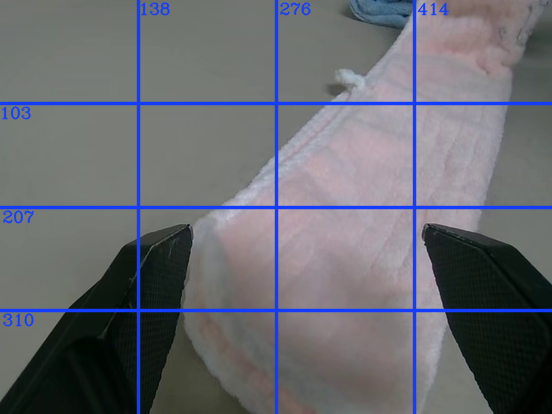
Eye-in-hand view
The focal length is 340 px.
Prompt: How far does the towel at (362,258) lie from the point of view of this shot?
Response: 15.0 cm or so.

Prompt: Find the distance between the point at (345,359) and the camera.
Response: That's 12.3 cm.

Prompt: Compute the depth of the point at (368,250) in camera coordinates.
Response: About 15.3 cm from the camera.

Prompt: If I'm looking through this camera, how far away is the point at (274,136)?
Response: Depth: 23.8 cm.

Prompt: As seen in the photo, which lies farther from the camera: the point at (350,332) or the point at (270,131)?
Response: Looks like the point at (270,131).

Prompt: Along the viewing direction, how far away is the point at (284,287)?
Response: About 13.8 cm.

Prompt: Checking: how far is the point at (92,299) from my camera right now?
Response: 6.3 cm from the camera.

